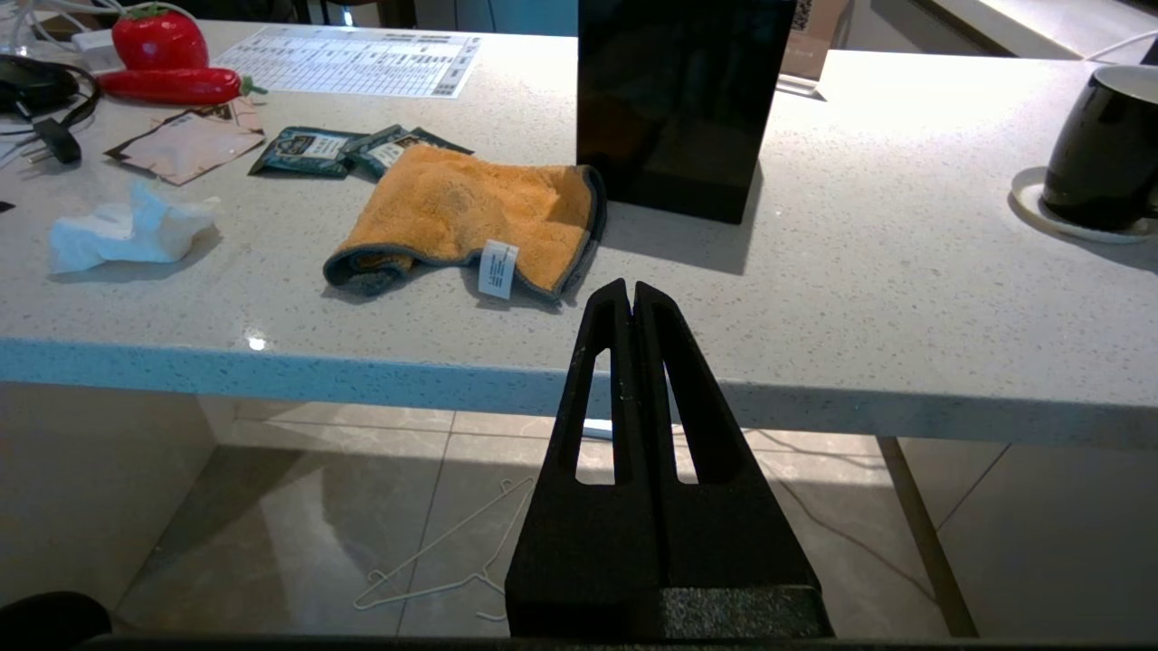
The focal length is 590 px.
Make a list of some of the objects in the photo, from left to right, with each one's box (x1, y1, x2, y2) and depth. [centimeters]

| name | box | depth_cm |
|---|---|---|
| black power adapter | [0, 55, 101, 164] | 54.5 |
| crumpled white tissue | [50, 180, 220, 273] | 37.5 |
| red chili pepper | [98, 68, 266, 105] | 57.1 |
| red tomato | [112, 5, 209, 70] | 57.5 |
| white printed paper | [214, 25, 482, 99] | 69.8 |
| dark green packet | [249, 127, 365, 178] | 50.4 |
| orange cloth | [323, 145, 605, 298] | 40.6 |
| dark green packet | [344, 125, 474, 180] | 49.2 |
| white printed paper | [479, 240, 519, 299] | 36.0 |
| black rectangular panel | [577, 0, 796, 223] | 40.5 |
| white saucer | [1011, 167, 1158, 244] | 50.3 |
| black mug | [1043, 65, 1158, 231] | 43.0 |

